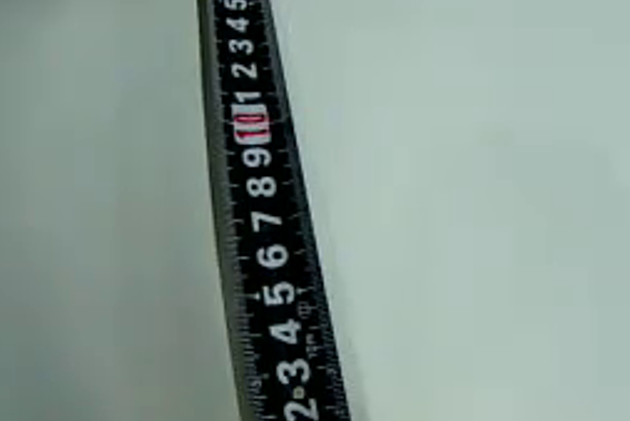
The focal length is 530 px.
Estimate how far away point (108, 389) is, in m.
0.129
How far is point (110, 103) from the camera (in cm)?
16.2
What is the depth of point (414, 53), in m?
0.172
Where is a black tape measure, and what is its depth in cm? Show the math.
Pixel: (277, 310)
Opposite edges: (216, 206), (304, 189)
Span in the image = sqrt((304 - 216)^2 + (206 - 189)^2) = 90 px
Physical span ≈ 2.3 cm
Depth = focal length * physical span / span in the image = 530 * 2.3 / 90 = 13.5 cm
